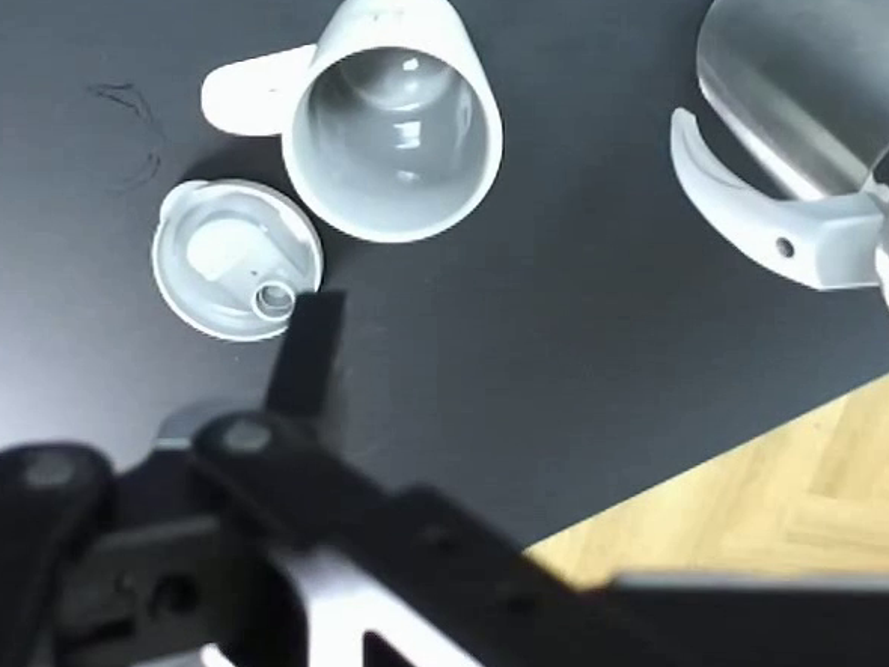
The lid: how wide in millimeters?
About 88 mm
